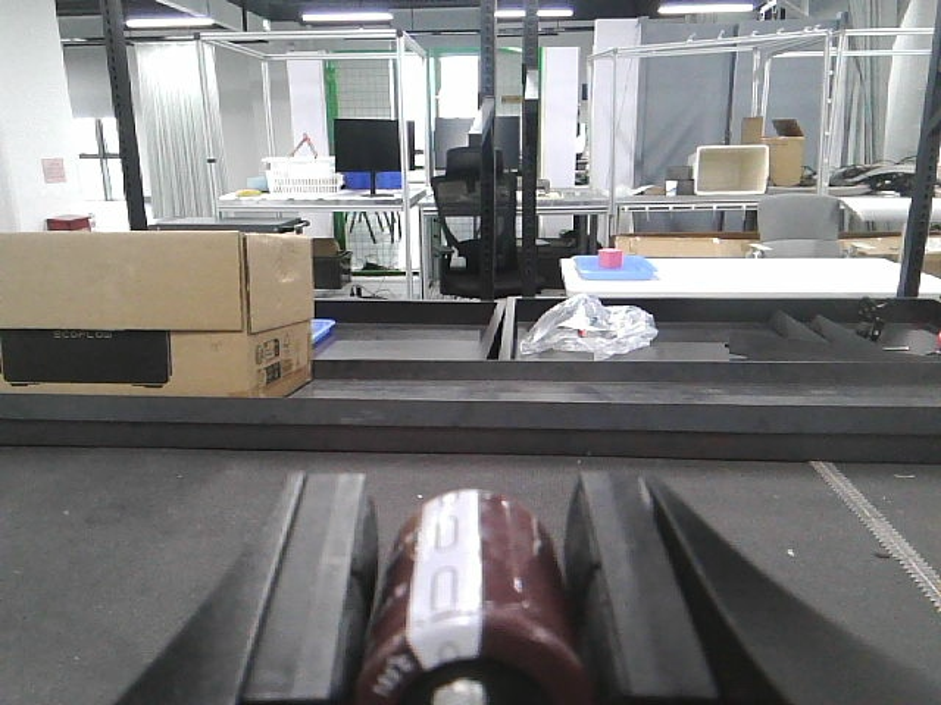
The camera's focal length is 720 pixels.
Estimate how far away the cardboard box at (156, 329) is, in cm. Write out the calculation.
Actual size ≈ 21.8 cm
Opposite edges: (156, 232), (156, 394)
Size in pixels = 394 - 232 = 162 px
Distance from the camera = focal length · actual size / size in pixels = 720 · 21.8 / 162 = 96.9 cm
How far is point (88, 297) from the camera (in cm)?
95.9
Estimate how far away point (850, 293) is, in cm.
183.9
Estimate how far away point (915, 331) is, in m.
1.647
